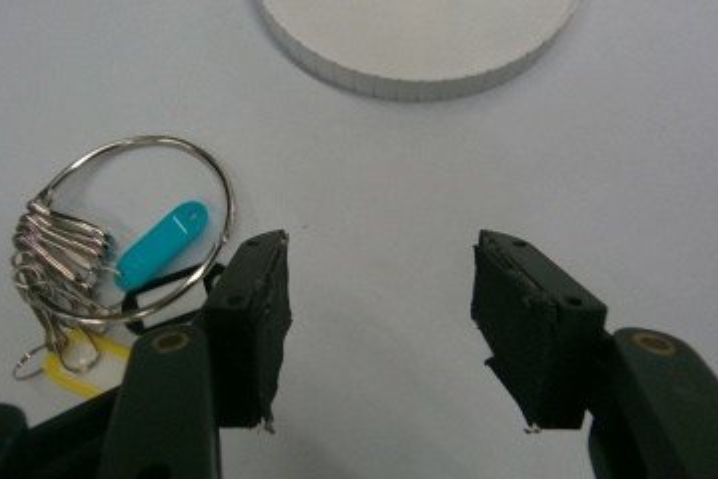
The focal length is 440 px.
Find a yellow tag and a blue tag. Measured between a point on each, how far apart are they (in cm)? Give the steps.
Yellow tag: at (88, 384), depth ≈ 17.3 cm
Blue tag: at (178, 228), depth ≈ 18.4 cm
Offset in the image plane ≈ 7.0 cm
Depth offset = 18.4 - 17.3 = 1.1 cm
Distance = √(offset in the image plane² + depth offset²) = √(7.0² + 1.1²) = 7.1 cm
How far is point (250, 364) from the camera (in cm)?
7.2
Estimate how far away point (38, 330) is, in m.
0.181
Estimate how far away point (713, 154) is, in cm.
19.4
